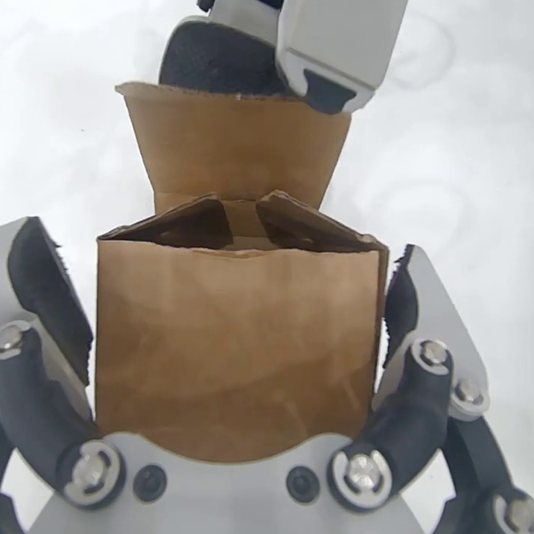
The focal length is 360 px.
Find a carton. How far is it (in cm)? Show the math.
Position in the image: (240, 304)
Edge pixels: (98, 265), (383, 292)
Size in pixels = sqrt((383 - 98)^2 + (292 - 265)^2) = 286 px
Actual size: about 8.3 cm
Depth = focal length * actual size / size in pixels = 360 * 8.3 / 286 = 10.4 cm
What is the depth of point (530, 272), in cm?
20.4
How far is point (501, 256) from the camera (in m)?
0.21
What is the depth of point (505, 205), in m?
0.22
